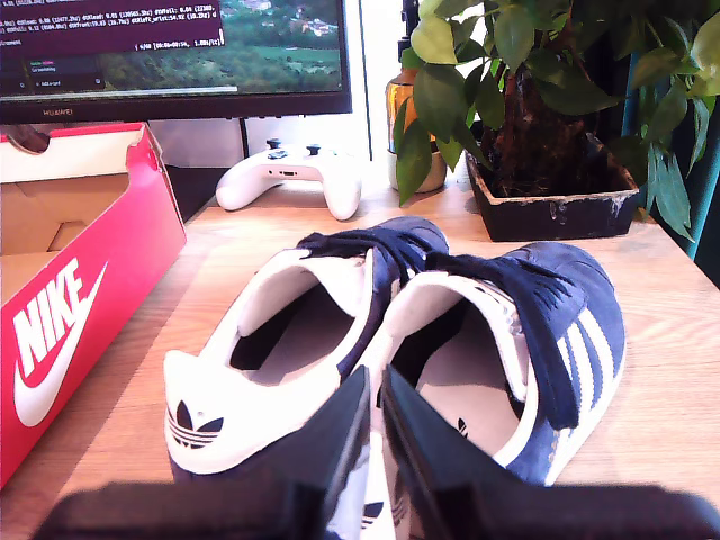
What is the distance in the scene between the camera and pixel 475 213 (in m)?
0.497

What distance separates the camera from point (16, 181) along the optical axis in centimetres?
44.5

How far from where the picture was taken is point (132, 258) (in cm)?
38.0

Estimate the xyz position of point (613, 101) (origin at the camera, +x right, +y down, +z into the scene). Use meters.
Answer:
(0.196, -0.134, 0.408)

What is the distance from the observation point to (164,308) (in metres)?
0.399

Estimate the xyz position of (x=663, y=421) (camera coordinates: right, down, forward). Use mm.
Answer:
(158, 81, 274)

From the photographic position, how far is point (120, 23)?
0.428 m

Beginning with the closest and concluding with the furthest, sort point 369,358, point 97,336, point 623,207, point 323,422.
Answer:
point 323,422
point 369,358
point 97,336
point 623,207

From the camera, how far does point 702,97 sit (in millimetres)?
361

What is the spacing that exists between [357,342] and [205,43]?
332 mm

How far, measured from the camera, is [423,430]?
0.095 m

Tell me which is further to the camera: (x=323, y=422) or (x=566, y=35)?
(x=566, y=35)

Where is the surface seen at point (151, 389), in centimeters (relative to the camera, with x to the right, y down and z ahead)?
(-13.5, 7.5, 32.3)

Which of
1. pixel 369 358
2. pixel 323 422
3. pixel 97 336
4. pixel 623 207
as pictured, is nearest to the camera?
pixel 323 422

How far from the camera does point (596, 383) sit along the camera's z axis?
0.258 metres

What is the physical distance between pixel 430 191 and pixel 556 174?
4.99 inches

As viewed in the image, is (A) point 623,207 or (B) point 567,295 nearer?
(B) point 567,295

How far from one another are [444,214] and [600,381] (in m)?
0.267

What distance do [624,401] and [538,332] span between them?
0.437 ft

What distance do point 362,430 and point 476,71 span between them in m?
0.382

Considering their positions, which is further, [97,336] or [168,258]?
[168,258]

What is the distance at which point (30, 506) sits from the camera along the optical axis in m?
0.257

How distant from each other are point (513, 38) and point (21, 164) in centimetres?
40.6
